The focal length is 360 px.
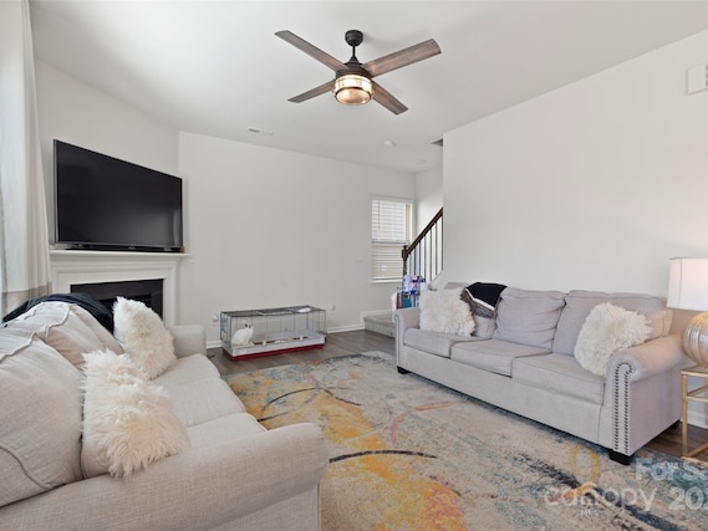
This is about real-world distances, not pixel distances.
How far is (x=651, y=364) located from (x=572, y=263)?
1377mm

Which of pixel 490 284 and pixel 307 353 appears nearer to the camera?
pixel 490 284

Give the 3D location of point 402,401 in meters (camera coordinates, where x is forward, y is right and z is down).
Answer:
(2.85, 0.39, 1.09)

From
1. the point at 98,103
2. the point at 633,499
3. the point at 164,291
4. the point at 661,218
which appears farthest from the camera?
the point at 164,291

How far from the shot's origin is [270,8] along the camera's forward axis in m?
2.24

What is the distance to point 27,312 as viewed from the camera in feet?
5.44

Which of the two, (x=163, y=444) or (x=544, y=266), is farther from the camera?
(x=544, y=266)

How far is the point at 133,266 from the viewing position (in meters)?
3.67

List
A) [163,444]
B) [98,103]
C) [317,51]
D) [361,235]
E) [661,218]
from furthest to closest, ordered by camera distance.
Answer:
[361,235] → [98,103] → [661,218] → [317,51] → [163,444]

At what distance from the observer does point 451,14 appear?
2.27m

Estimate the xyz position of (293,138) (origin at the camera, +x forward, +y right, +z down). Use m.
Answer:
(4.61, -0.78, -1.63)

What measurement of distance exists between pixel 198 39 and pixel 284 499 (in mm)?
2874

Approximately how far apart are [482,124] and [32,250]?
407cm

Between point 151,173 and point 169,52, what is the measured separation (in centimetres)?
147

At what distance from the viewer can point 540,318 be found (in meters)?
2.91

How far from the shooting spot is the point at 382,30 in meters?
2.40

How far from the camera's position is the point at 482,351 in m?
2.77

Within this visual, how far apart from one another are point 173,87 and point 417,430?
11.6 feet

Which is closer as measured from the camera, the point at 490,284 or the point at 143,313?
the point at 143,313

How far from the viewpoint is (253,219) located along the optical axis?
491 cm

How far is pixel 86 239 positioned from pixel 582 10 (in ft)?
13.3

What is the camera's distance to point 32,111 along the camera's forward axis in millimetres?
2305

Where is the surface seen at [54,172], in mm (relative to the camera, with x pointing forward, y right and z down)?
(2847, -2321, -724)
